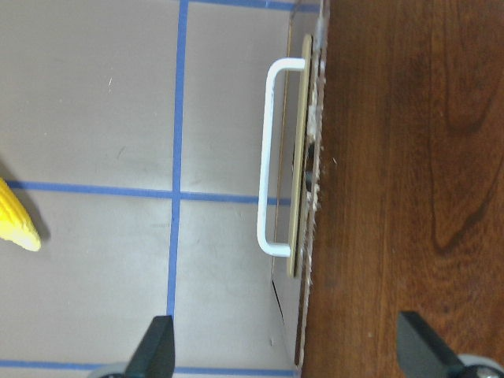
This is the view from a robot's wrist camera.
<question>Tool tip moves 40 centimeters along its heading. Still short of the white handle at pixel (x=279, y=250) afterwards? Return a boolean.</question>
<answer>false</answer>
